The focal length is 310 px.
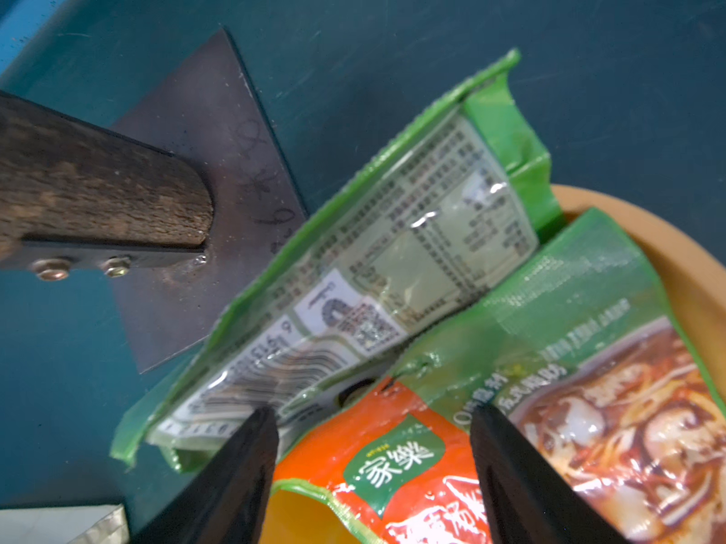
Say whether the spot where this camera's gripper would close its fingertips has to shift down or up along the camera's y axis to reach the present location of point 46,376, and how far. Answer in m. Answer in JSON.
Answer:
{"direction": "down", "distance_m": 0.023}

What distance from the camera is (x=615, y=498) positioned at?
9.5 cm

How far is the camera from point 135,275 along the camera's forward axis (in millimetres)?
196

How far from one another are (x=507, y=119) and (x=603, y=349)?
61 mm

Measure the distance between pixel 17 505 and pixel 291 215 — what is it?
29.9 centimetres

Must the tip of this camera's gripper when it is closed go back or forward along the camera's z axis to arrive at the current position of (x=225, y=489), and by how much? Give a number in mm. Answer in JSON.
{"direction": "back", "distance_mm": 29}

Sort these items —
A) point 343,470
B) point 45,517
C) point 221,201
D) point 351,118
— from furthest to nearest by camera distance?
point 45,517 > point 221,201 > point 351,118 > point 343,470

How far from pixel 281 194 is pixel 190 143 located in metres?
0.070

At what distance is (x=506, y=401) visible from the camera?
0.296 ft

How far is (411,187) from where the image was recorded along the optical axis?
2.64 inches

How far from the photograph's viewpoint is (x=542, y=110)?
0.125m

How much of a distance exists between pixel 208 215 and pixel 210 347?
4.46 inches

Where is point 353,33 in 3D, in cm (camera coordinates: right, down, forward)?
(-0.5, -11.2, 14.8)

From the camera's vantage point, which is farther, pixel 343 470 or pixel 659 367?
pixel 343 470

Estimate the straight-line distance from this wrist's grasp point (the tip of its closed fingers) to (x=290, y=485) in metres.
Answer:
0.037

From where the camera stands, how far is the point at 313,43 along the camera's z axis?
0.155m

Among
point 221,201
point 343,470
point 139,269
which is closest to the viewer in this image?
point 343,470

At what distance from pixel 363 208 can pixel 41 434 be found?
305mm

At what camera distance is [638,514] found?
0.093m

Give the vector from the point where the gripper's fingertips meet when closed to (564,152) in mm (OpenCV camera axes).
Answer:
(82, -92, 26)

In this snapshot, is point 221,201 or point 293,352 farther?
point 221,201

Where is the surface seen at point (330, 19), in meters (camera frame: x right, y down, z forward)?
(-0.017, -0.121, 0.151)

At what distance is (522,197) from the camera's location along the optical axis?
66 millimetres

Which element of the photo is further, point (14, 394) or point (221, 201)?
point (14, 394)

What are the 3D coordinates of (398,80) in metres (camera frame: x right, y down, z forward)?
(0.017, -0.086, 0.142)

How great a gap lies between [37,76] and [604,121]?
0.359m

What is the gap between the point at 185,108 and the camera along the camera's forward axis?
180 millimetres
